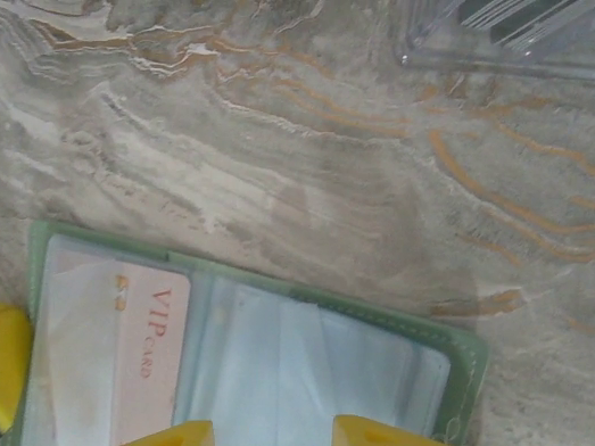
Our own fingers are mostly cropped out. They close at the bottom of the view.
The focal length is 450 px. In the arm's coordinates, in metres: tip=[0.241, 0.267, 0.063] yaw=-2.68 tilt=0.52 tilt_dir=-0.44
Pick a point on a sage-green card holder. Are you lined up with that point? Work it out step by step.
Sage-green card holder: pixel (380, 313)
Where the gripper would land: (324, 378)
Gap right in the image ~ 0.017 m
Gap up in the image ~ 0.021 m
Image right, in the arm's axes = (cos(yaw), sin(yaw)) = (cos(-2.68), sin(-2.68)) = (-0.895, -0.445)
Image up, in the arm's axes = (-sin(yaw), cos(yaw)) = (0.445, -0.895)
Move = gap right * image right + gap up * image up = 0.017 * (-0.895, -0.445) + 0.021 * (0.445, -0.895) = (-0.006, -0.026) m
New position = tip + move = (0.241, 0.267) + (-0.006, -0.026) = (0.235, 0.241) m
Length of the move = sqrt((-0.006)**2 + (-0.026)**2) = 0.027 m
Lined up (within 0.02 m)? 0.027 >= 0.02, so no
